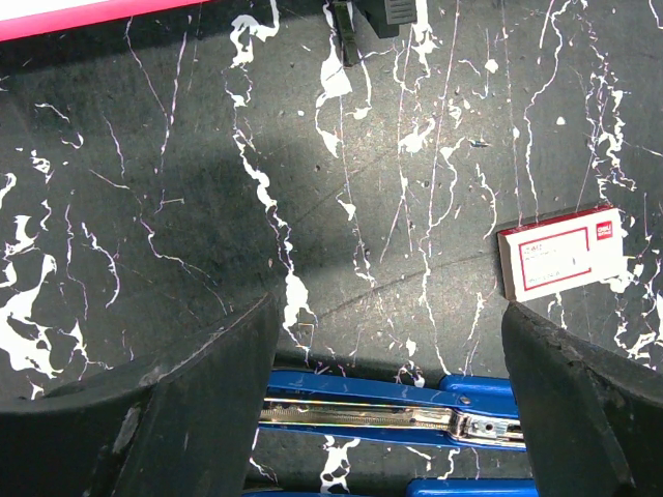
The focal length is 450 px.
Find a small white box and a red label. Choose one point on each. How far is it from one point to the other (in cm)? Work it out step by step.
Small white box: at (561, 254), depth ≈ 24.2 cm
Red label: at (604, 227), depth ≈ 24.5 cm
Offset across the image ≈ 2.9 cm
Depth offset = 24.5 − 24.2 = 0.3 cm
Distance = √(offset across the image² + depth offset²) = √(2.9² + 0.3²) = 2.9 cm
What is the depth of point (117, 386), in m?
0.075
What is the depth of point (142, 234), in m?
0.206
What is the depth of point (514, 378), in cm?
13.4
